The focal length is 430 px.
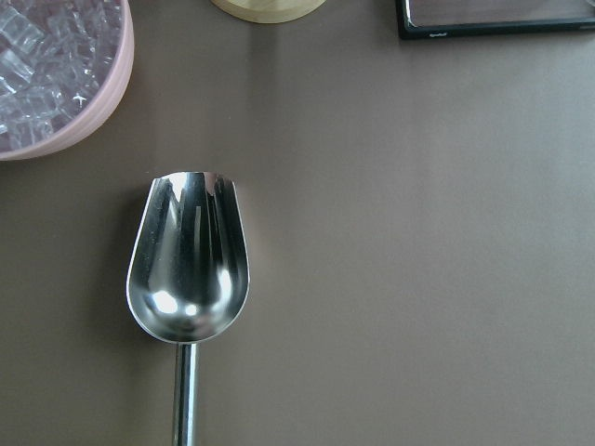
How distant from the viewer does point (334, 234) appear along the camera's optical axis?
1.301 feet

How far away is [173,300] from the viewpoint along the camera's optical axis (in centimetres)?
36.1

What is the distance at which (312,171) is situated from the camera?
1.310ft

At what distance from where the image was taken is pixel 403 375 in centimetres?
39.1

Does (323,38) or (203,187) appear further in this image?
(323,38)

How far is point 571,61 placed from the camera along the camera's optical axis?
1.365ft

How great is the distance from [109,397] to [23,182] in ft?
0.680

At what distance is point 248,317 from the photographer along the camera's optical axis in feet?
1.275

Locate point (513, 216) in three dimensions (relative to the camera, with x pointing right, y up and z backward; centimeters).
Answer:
(20.2, 0.4, -40.4)

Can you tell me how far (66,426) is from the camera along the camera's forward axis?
37.6cm

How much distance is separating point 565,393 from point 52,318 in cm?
47.2

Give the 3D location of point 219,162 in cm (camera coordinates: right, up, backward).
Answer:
(-7.3, 5.5, -39.6)

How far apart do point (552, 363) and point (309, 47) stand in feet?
1.223

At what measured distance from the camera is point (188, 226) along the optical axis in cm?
37.3

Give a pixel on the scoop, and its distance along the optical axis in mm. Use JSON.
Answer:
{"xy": [190, 269], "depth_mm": 367}

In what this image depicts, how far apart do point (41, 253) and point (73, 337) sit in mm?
81

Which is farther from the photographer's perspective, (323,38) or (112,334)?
(323,38)
